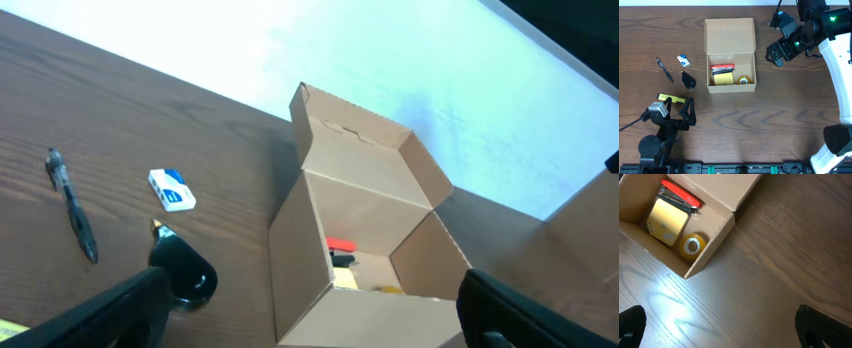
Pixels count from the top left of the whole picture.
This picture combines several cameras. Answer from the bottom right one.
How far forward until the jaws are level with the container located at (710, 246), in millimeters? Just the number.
170
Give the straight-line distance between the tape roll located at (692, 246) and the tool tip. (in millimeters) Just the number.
263
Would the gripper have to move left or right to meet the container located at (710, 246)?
left
